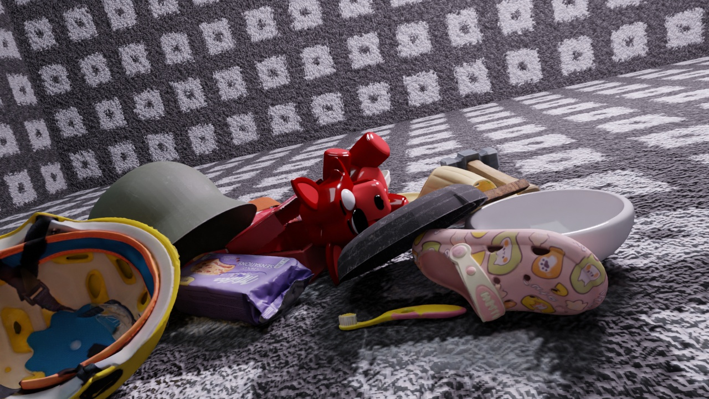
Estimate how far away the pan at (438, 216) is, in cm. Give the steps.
Edges: (338, 279), (525, 180)
Actual span across the view ≈ 27.5 cm
Apparent span = √((525 − 338)² + (279 − 180)²) = 212 px
Focal length ≈ 510 px
Depth = focal length × actual span ÷ apparent span = 510 × 27.5 ÷ 212 = 66.2 cm
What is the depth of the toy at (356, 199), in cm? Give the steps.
Edges: (373, 133), (336, 283)
Actual span across the view ≈ 22.1 cm
Apparent span = √((373 − 336)² + (283 − 133)²) = 154 px
Depth = focal length × actual span ÷ apparent span = 510 × 22.1 ÷ 154 = 73.2 cm
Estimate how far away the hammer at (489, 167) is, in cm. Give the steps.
Edges: (449, 156), (538, 190)
Actual span across the view ≈ 18.2 cm
Apparent span = √((538 − 449)² + (190 − 156)²) = 95 px
Depth = focal length × actual span ÷ apparent span = 510 × 18.2 ÷ 95 = 97.7 cm
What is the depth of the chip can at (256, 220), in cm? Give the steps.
Edges: (183, 267), (276, 207)
Actual span across the view ≈ 19.6 cm
Apparent span = √((276 − 183)² + (267 − 207)²) = 111 px
Depth = focal length × actual span ÷ apparent span = 510 × 19.6 ÷ 111 = 90.1 cm
